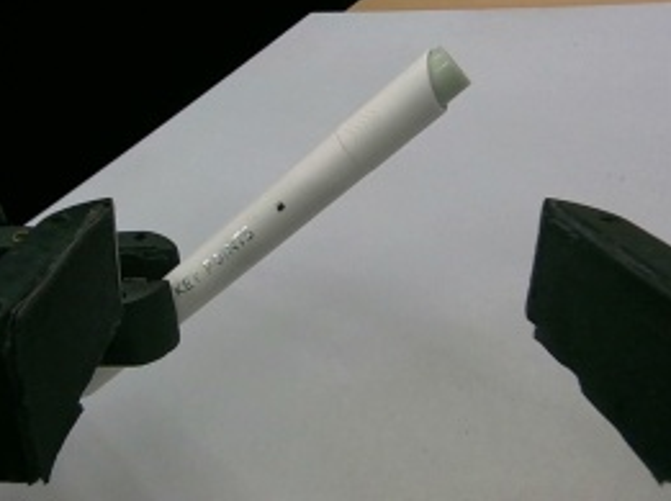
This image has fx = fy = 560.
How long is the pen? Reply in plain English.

8.8 centimeters end to end.

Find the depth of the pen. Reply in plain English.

About 12.4 centimeters from the camera.

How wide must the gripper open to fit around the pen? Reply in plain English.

I'd estimate 1.0 centimeters.

